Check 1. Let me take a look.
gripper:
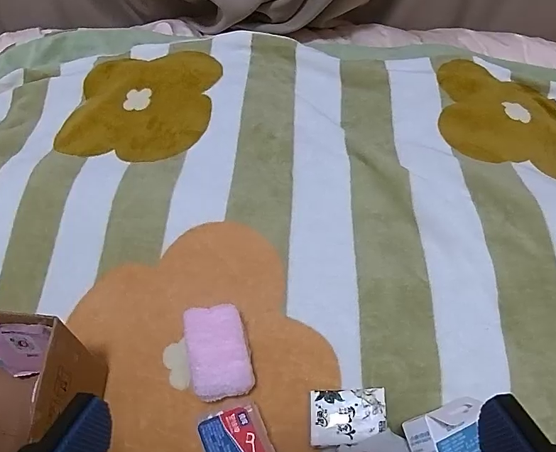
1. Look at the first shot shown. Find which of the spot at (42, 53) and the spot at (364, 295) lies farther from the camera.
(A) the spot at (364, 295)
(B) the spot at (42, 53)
B
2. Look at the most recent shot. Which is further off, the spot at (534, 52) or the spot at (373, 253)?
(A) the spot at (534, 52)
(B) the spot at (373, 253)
A
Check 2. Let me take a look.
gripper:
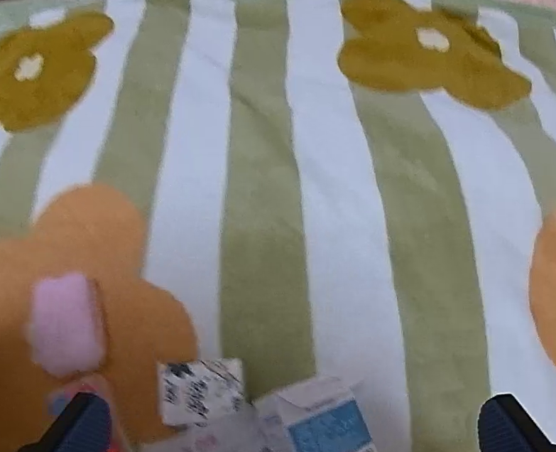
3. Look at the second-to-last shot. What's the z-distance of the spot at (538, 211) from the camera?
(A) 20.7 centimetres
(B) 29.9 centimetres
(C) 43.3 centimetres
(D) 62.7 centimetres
C
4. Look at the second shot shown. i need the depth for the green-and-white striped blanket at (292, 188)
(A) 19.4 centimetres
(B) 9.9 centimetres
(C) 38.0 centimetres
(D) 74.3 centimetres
C
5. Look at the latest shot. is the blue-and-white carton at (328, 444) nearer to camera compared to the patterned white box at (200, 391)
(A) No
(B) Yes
B
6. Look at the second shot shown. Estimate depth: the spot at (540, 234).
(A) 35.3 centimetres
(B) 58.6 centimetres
A
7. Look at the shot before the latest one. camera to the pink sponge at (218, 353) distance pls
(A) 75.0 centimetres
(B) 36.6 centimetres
B
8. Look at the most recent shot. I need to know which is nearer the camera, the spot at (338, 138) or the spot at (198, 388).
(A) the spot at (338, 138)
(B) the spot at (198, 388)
B
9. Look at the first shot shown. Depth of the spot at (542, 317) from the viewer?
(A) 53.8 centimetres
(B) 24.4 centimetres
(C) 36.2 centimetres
C
